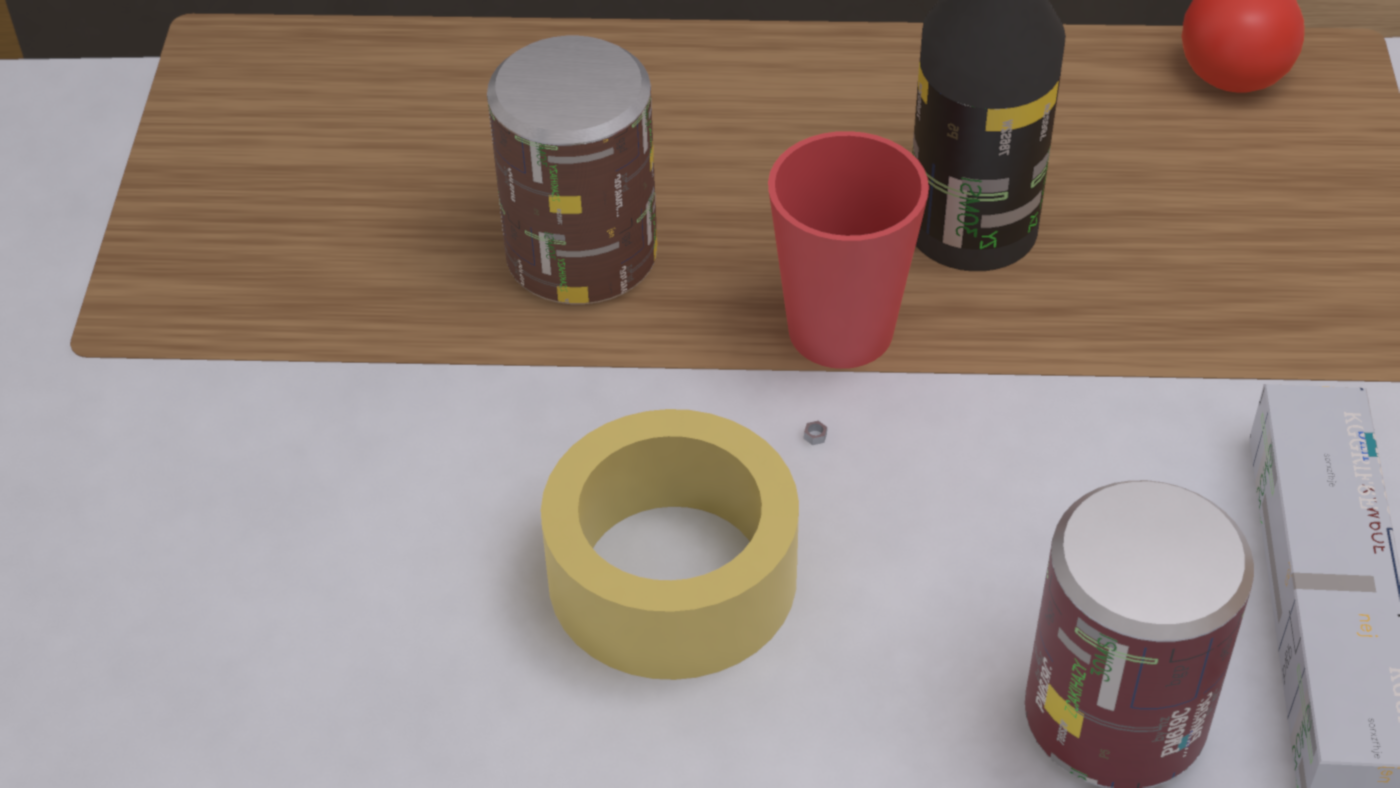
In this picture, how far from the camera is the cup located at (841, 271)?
943 mm.

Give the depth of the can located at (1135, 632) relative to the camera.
773 mm.

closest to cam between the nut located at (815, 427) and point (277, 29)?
The nut located at (815, 427).

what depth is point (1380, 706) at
832 mm.

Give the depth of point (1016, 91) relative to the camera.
960 mm.

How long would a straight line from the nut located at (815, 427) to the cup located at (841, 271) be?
77 mm.

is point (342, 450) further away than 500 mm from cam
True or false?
True.

